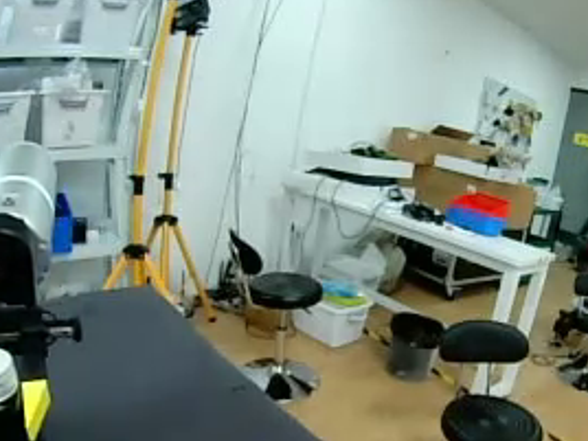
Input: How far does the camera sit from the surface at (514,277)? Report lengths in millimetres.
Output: 1684
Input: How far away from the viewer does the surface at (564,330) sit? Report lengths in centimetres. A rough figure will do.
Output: 279
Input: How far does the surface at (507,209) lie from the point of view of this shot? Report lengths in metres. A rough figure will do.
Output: 2.10
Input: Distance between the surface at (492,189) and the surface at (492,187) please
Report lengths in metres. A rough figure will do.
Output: 0.02
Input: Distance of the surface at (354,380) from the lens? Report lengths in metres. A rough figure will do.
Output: 2.14
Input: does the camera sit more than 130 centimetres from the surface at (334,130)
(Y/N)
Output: Y
